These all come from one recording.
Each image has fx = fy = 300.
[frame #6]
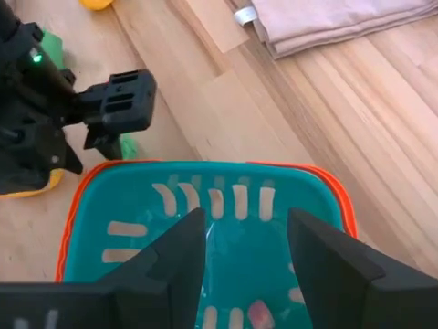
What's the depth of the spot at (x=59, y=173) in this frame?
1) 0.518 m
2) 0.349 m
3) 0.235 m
2
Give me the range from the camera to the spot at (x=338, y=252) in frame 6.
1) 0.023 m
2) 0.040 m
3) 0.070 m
3
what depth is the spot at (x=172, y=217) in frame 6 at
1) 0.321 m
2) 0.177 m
1
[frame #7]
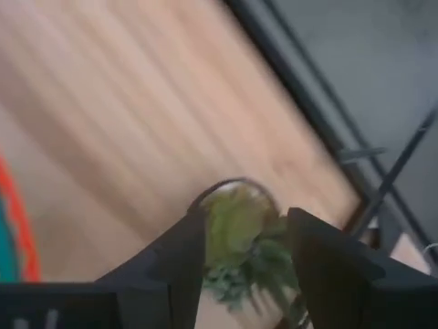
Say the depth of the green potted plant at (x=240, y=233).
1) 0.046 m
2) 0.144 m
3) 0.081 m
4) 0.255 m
4
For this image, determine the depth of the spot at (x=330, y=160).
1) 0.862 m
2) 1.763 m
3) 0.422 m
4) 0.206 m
3
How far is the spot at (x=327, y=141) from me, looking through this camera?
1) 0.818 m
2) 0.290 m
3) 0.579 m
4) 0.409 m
4
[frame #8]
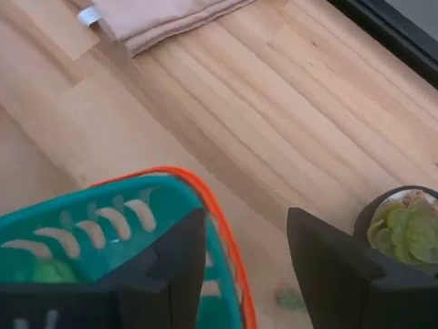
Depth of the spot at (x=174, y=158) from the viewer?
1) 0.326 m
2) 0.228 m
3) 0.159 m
1
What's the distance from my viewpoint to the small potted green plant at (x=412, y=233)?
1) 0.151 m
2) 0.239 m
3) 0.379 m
2
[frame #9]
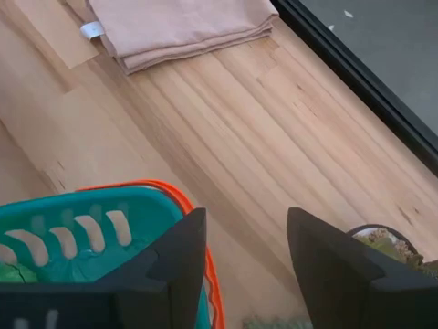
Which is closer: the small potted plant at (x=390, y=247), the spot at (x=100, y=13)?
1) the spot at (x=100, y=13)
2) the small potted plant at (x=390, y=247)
2
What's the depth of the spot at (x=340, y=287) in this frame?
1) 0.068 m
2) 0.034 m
1
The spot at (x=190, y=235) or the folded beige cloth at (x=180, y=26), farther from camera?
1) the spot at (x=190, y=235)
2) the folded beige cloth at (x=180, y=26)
2
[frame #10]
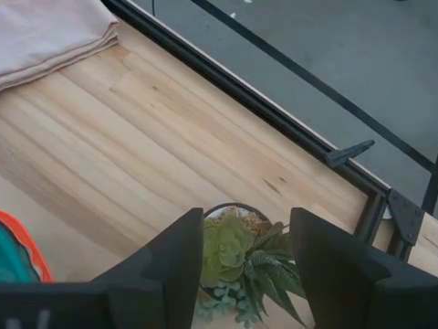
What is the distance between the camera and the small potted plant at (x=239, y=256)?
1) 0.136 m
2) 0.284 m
2
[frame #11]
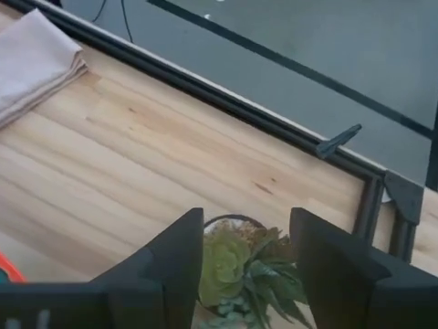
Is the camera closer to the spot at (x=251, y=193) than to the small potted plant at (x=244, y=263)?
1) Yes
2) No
2
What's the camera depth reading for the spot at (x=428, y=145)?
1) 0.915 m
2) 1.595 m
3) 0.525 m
2
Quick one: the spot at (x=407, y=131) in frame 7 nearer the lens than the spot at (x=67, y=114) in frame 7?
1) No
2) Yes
1
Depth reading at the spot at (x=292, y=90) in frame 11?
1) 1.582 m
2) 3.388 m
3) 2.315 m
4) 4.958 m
1
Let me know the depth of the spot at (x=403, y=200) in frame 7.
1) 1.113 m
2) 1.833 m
2
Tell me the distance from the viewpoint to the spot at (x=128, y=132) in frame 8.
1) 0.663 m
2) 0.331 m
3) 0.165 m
2
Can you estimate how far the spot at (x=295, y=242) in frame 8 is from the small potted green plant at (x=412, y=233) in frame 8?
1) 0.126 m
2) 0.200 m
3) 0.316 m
2
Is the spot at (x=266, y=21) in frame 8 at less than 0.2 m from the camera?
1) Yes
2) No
2
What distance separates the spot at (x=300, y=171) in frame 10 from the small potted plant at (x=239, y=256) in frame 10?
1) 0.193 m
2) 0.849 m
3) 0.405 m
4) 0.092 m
1
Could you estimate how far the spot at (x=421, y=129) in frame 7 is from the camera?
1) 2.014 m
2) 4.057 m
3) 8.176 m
1
